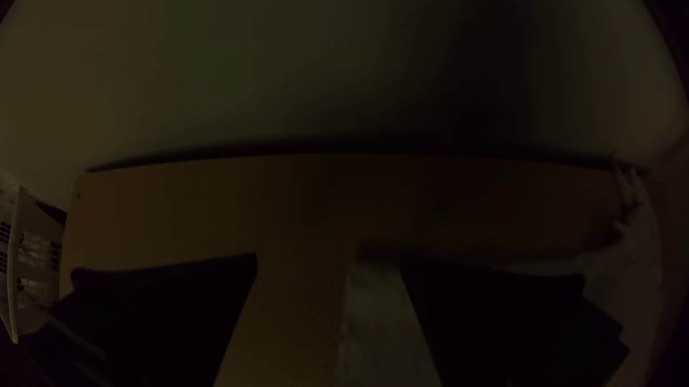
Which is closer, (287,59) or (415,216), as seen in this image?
(287,59)

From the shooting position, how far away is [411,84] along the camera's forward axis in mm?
140

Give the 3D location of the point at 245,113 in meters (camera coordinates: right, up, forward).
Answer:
(-0.058, 0.058, 0.161)

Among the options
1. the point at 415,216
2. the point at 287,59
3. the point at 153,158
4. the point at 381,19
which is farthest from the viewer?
the point at 153,158

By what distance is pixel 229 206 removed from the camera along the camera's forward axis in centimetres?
15.9

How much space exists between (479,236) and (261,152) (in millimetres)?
173

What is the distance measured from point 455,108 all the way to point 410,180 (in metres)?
0.065

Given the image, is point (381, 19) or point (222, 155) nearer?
point (381, 19)

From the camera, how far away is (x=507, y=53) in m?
0.105

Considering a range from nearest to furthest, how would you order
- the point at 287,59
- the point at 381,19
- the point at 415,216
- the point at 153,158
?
the point at 381,19 → the point at 287,59 → the point at 415,216 → the point at 153,158

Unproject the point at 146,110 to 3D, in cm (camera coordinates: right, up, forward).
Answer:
(-14.1, 6.6, 14.4)

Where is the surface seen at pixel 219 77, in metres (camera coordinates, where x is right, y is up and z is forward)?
(-0.068, 0.074, 0.131)

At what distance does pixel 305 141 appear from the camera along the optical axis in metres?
0.185

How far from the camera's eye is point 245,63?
0.404ft

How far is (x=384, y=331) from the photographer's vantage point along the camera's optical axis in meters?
0.127

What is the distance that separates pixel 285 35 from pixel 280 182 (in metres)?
0.093

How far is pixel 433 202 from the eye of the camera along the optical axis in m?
0.153

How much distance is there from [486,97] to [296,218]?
16.0cm

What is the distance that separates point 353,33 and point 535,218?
18.2cm

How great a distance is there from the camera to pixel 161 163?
0.193 metres

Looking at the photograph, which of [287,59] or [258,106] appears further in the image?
[258,106]

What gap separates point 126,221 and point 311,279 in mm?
166

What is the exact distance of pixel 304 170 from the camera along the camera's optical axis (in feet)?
0.543
